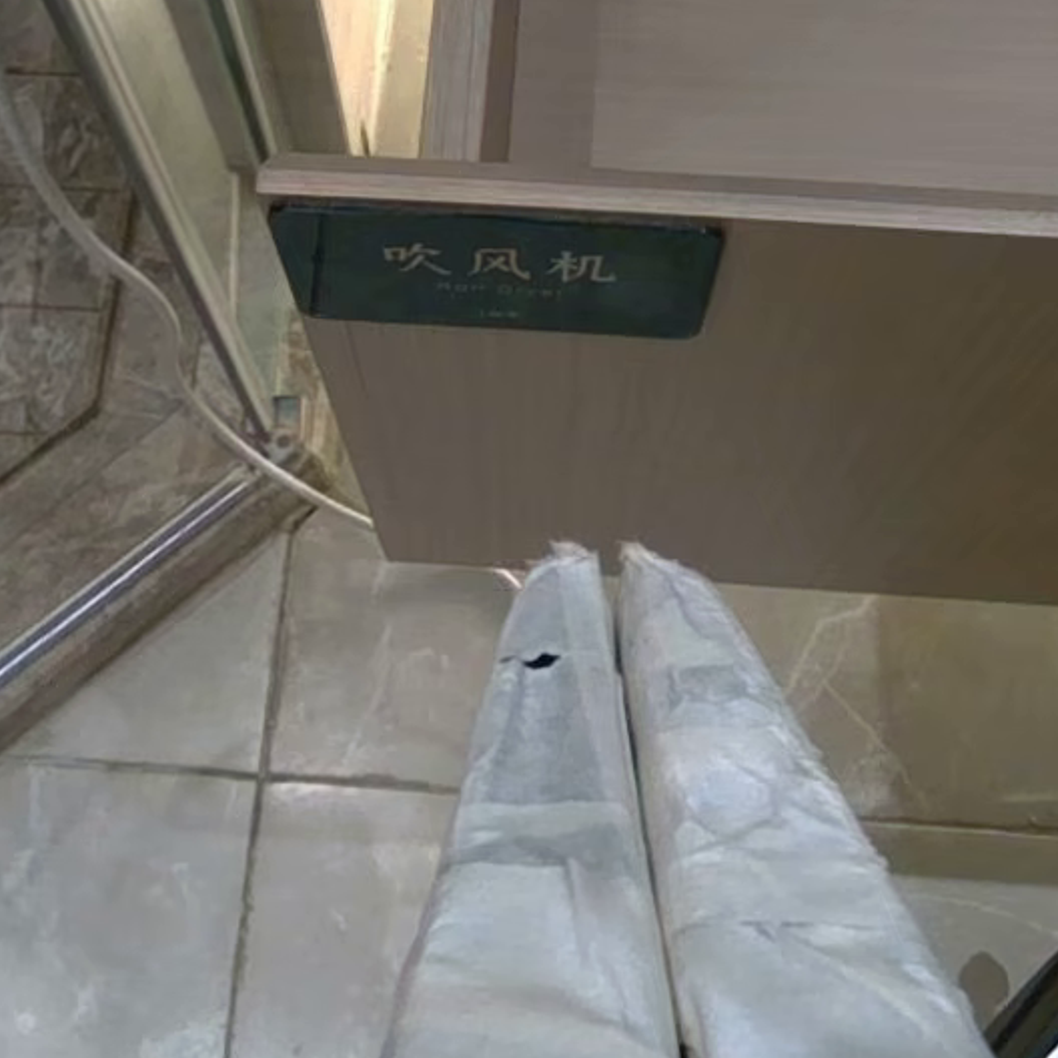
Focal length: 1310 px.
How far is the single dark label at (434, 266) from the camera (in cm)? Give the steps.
True size ≈ 9.6 cm
Endpoints: (281, 258), (717, 282)
Size in the image = √((717 - 281)² + (282 - 258)²) = 437 px
Depth = focal length · true size / size in the image = 1310 · 9.6 / 437 = 28.8 cm
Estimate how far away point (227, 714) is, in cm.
70.4
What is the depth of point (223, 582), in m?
0.723
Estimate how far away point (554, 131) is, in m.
0.498
